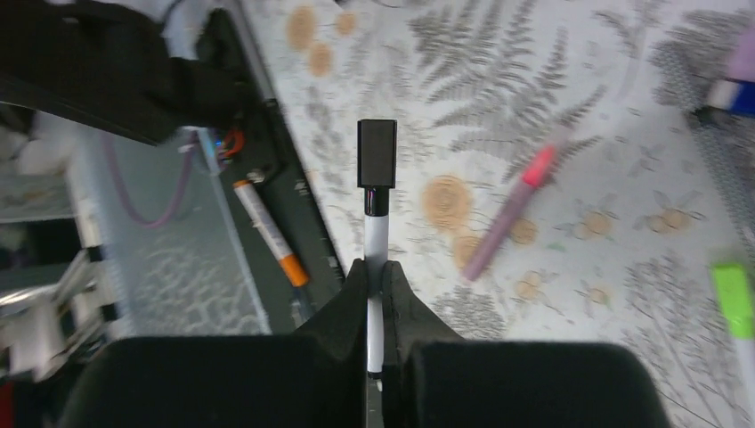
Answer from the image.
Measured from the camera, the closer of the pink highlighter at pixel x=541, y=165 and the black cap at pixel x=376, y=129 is the black cap.
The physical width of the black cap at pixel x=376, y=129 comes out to 1.2 centimetres.
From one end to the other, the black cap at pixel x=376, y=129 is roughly 2.2 centimetres.
